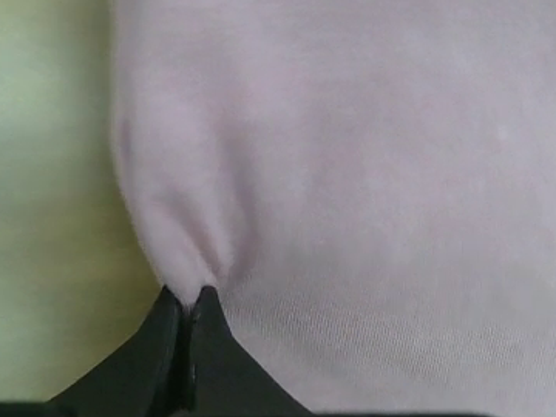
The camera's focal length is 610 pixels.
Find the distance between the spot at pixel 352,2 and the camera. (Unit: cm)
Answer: About 15 cm from the camera.
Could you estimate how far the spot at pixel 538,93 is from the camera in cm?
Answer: About 16 cm.
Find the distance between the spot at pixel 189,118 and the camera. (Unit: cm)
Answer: It's 14 cm away.
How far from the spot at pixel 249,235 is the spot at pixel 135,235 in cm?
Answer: approx 3 cm
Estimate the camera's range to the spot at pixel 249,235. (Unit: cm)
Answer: About 15 cm from the camera.
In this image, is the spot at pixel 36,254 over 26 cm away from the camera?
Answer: nope
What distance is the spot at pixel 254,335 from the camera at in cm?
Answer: Somewhere near 16 cm.
